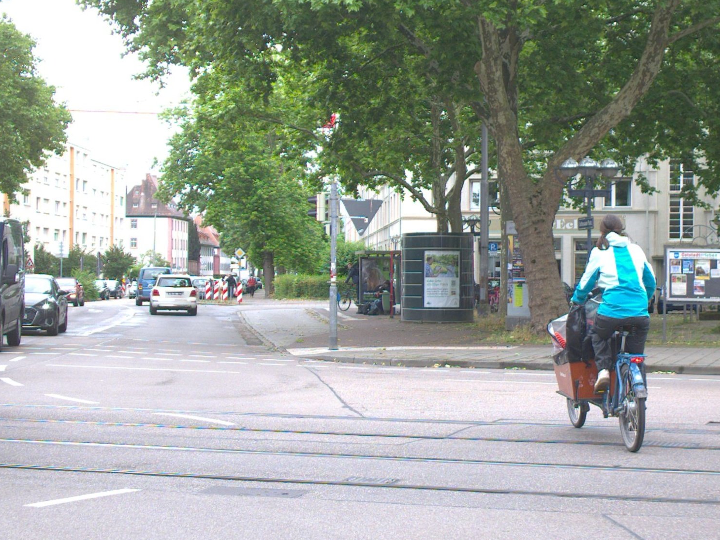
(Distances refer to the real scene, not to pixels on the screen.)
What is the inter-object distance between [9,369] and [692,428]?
1063 cm

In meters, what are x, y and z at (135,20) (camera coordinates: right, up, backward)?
(-4.71, 5.22, -34.91)

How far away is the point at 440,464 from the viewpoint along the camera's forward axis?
38.1 feet

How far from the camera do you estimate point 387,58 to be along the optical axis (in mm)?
51116

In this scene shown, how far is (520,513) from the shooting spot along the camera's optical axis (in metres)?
9.49

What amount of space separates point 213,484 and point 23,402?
6372 mm

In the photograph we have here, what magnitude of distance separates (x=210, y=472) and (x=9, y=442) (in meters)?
2.43

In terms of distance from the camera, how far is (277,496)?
10095mm

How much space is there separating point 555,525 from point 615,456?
320 cm

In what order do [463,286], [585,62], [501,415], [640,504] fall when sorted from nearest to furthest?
[640,504], [501,415], [585,62], [463,286]

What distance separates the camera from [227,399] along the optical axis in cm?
1722

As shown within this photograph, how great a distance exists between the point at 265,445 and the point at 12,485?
272 cm

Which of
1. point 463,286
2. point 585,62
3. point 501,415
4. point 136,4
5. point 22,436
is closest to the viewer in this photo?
point 22,436

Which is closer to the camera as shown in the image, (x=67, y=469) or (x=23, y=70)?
(x=67, y=469)

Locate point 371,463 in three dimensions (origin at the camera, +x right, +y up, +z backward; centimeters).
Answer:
(8, -135, -1161)

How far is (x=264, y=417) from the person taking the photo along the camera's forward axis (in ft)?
49.4

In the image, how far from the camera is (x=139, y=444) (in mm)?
12799

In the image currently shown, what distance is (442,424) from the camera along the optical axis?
47.3 ft

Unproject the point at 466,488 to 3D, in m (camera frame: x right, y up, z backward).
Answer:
(0.67, -1.36, -10.40)

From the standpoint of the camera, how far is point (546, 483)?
10.7m

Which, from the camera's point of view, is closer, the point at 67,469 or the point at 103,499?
the point at 103,499

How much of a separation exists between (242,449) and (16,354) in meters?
13.7

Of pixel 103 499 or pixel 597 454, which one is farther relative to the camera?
pixel 597 454
